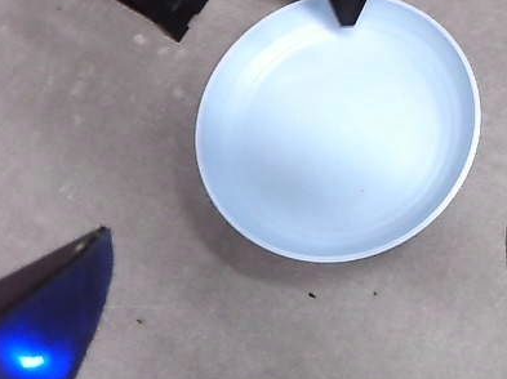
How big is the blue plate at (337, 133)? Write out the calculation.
True size ≈ 19.9 cm
Opposite edges: (196, 128), (479, 128)
Apparent size = 479 − 196 = 283 px
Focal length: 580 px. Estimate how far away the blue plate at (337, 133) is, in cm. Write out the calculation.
Depth = focal length × true size / apparent size = 580 × 19.9 / 283 = 40.8 cm
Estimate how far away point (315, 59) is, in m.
0.445
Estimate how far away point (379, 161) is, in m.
0.403
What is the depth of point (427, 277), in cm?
37.3
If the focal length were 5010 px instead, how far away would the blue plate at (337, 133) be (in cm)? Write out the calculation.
Depth = focal length × true size / apparent size = 5010 × 19.9 / 283 = 352.3 cm
